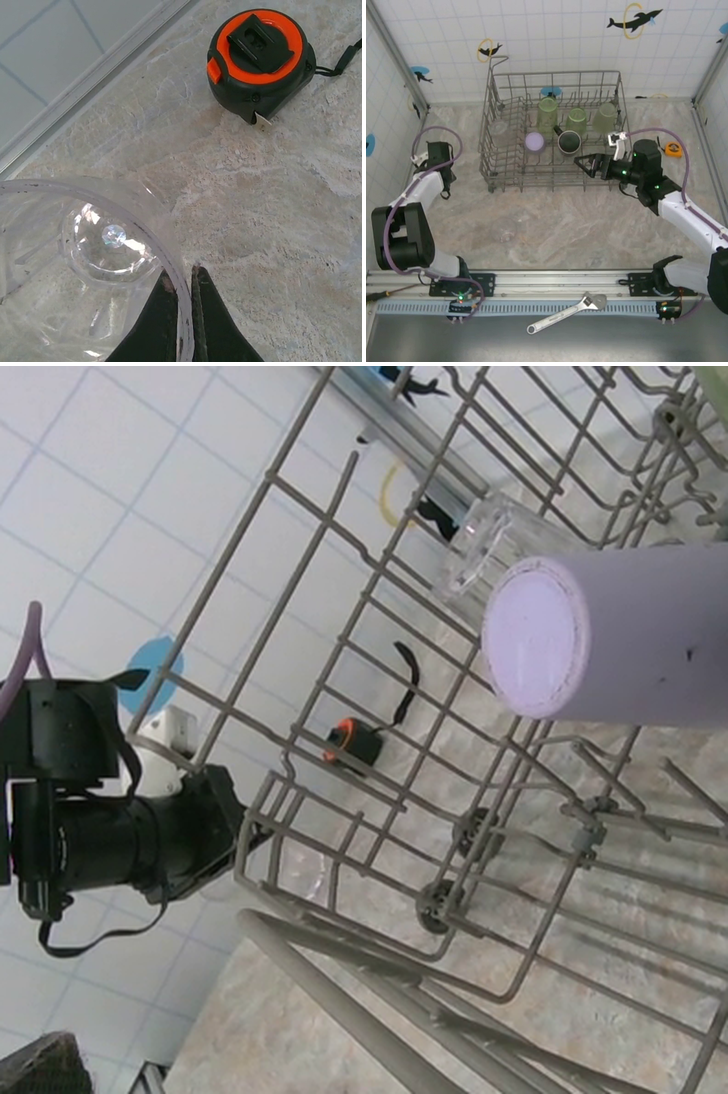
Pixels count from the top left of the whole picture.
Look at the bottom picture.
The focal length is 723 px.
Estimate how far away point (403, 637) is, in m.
0.769
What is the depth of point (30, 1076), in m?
0.082
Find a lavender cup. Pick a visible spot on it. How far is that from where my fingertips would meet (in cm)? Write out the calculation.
Where the fingertips would meet: pixel (434, 1070), depth ≈ 9.5 cm
Lavender cup: pixel (633, 633), depth ≈ 25.8 cm
Forward = object depth − fingertip depth = 25.8 − 9.5 = 16.3 cm
Right of the fingertips ≈ 7.5 cm
Down from the fingertips ≈ -9.8 cm
Distance = √(forward² + right² + down²) = √(16.3² + 7.5² + (-9.8)²) = 20.4 cm
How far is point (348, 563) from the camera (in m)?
0.797
